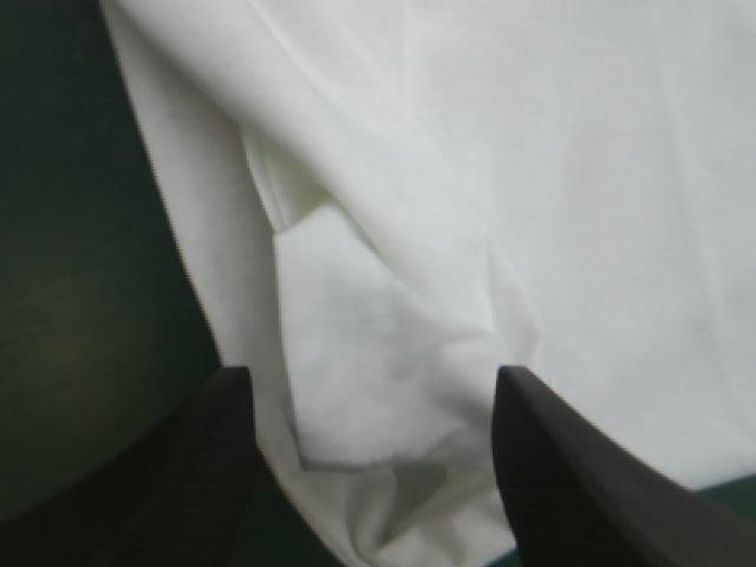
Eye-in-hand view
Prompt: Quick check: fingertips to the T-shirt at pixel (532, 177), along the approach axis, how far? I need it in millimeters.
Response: roughly 66mm

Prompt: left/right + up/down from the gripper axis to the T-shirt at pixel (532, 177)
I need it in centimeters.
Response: right 4.5cm, then up 3.3cm

